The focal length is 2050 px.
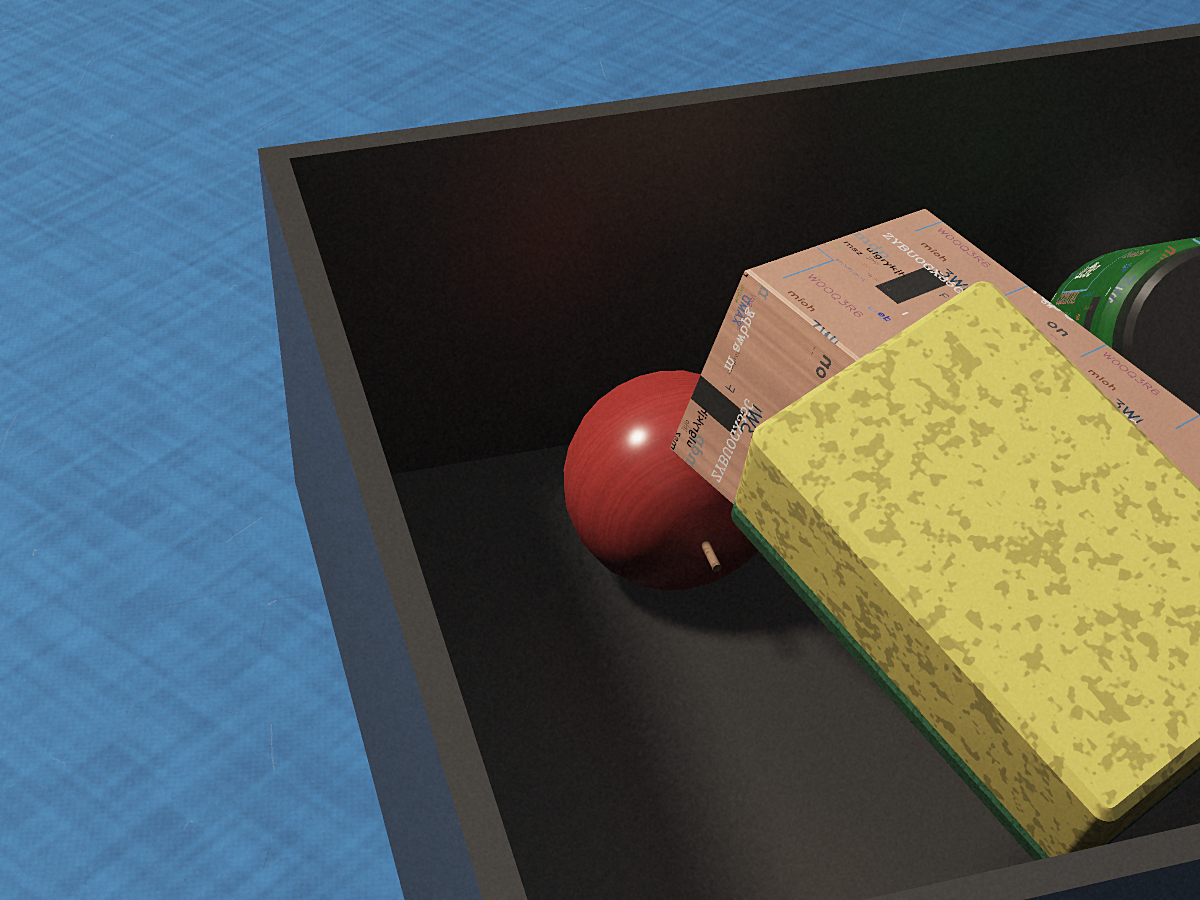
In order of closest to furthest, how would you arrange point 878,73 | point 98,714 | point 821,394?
1. point 821,394
2. point 98,714
3. point 878,73

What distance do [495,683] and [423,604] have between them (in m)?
0.15

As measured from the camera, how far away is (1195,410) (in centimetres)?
54.4

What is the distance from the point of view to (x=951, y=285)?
540 millimetres

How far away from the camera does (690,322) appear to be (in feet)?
2.10

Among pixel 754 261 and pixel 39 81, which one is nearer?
pixel 754 261

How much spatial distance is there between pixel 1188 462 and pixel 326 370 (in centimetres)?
21.3

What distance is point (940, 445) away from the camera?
1.419 ft

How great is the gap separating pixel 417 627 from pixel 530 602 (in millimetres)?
180

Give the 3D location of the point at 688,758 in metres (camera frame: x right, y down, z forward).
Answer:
(0.024, 0.083, 0.549)

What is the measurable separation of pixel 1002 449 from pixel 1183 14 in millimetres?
537

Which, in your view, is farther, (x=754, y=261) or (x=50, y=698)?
(x=754, y=261)

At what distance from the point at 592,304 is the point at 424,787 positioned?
23.2 centimetres

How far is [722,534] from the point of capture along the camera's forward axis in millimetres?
569

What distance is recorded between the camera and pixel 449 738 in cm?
39.4

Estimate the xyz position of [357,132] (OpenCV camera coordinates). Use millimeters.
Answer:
(-97, -127, 819)

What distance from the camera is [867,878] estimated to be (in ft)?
1.70

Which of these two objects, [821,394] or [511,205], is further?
[511,205]

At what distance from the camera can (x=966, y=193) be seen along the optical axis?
0.64 meters

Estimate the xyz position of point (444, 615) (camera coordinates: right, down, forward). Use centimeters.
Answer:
(-4.5, 4.8, 59.3)

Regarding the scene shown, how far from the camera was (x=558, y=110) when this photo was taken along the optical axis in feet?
1.93

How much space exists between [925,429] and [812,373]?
78 millimetres

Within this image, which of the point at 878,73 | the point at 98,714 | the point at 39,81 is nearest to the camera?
the point at 98,714
